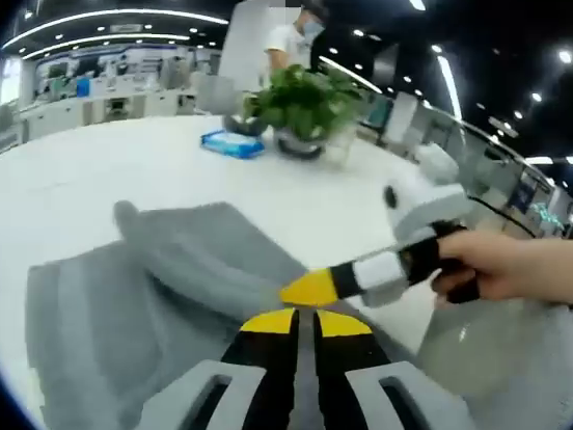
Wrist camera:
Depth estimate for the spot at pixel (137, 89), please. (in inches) 81.5
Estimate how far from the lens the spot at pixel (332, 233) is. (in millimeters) 379
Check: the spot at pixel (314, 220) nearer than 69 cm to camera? yes
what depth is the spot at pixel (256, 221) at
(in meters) 0.351
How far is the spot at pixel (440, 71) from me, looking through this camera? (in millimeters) 3163
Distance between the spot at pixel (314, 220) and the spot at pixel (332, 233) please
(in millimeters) 42
